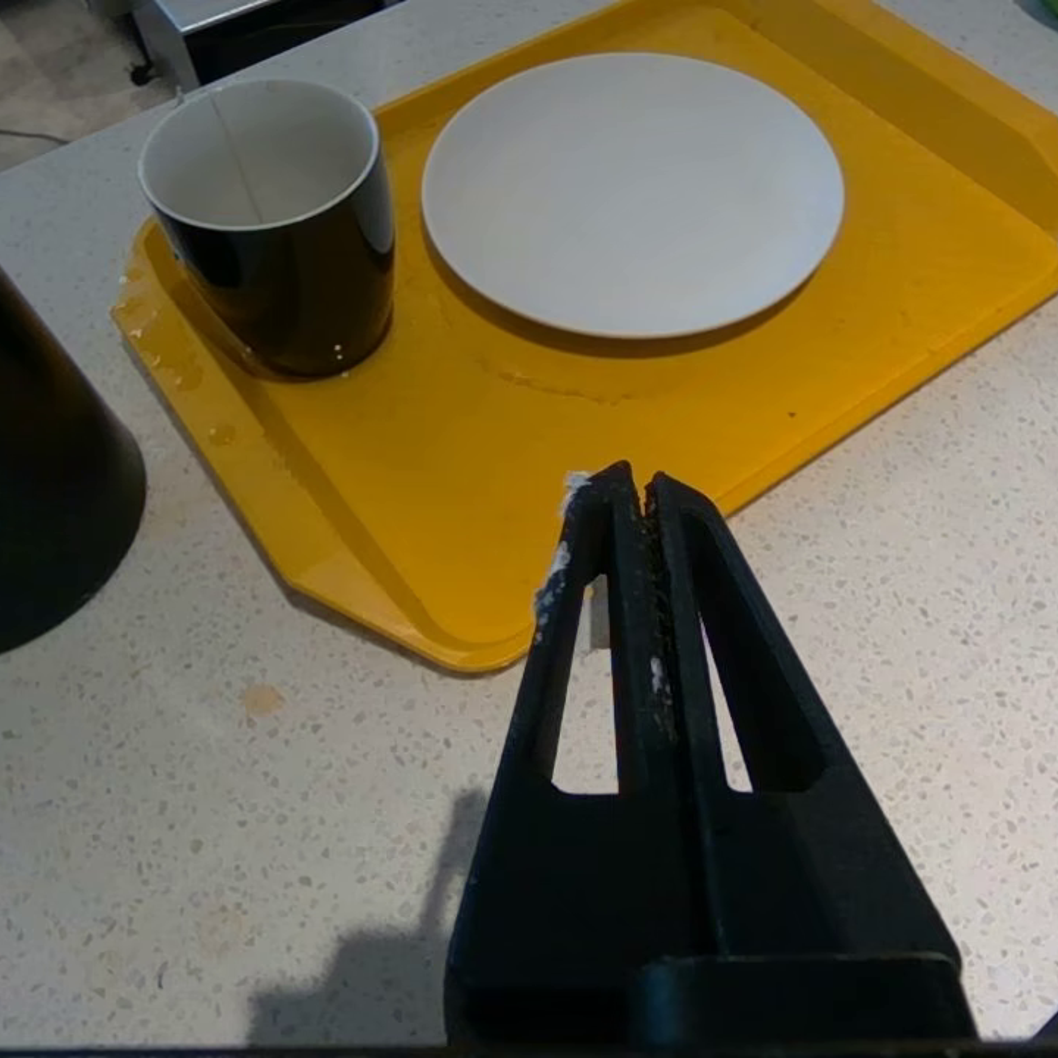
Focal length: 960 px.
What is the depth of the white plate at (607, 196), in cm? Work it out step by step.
Real span ≈ 21.2 cm
Edges: (420, 196), (844, 196)
Span in the image = 844 - 420 = 424 px
Depth = focal length × real span / span in the image = 960 × 21.2 / 424 = 48.0 cm
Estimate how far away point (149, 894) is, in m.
0.33
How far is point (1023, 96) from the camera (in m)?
0.49
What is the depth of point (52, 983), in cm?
31.8
